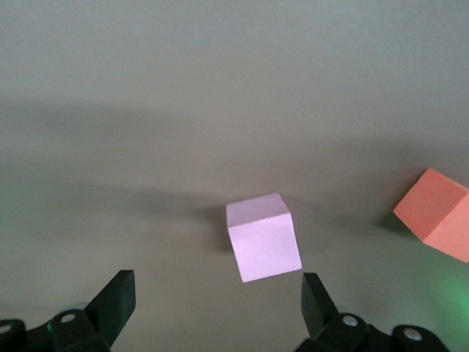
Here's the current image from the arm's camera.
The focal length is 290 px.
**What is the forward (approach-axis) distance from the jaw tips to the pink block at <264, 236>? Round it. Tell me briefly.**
4 in forward.

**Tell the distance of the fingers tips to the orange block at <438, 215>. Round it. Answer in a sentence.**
I'd put it at 9 in.

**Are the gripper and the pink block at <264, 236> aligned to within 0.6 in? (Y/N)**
N.

